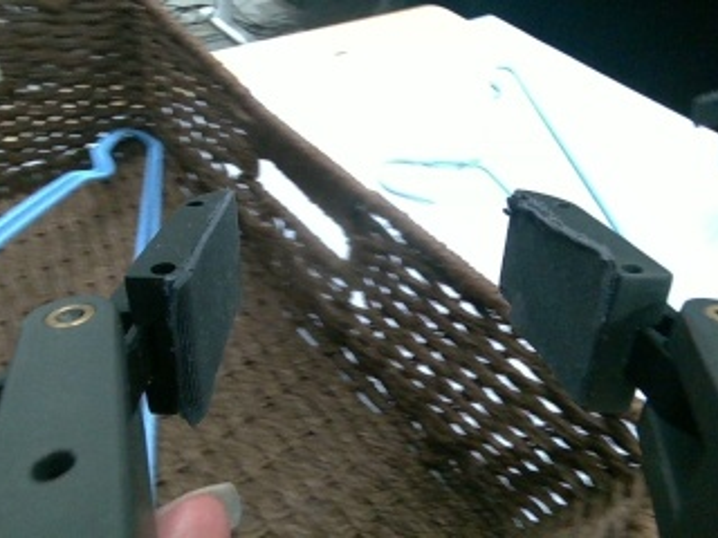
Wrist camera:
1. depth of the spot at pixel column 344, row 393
Depth: 267 millimeters.
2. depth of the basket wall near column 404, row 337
Depth: 225 millimeters.
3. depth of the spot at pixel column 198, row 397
Depth: 85 millimeters.
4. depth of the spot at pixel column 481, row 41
Depth: 627 millimeters.
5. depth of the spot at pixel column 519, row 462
Depth: 201 millimeters.
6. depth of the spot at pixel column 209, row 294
Depth: 90 millimeters.
